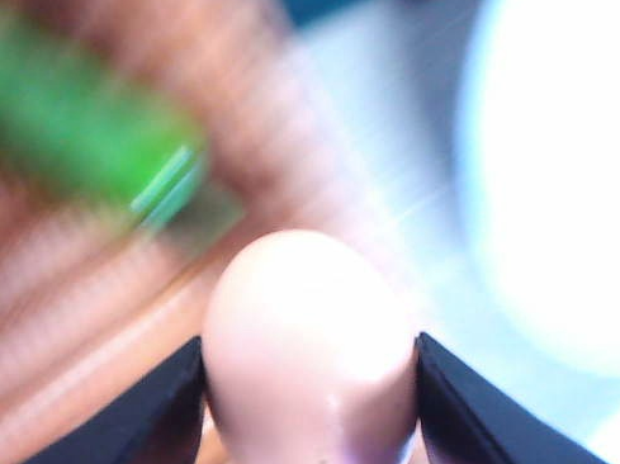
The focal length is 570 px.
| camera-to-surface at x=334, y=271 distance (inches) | 4.4 |
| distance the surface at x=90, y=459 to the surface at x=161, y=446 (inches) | 0.7 |
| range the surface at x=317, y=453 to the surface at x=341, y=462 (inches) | 0.2 |
